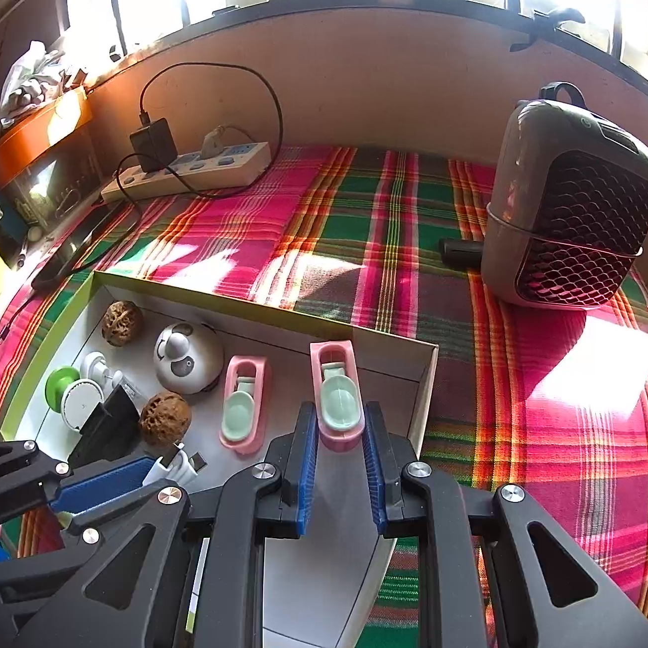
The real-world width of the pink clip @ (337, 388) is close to 1.7 cm.
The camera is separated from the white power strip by 27.6 cm.
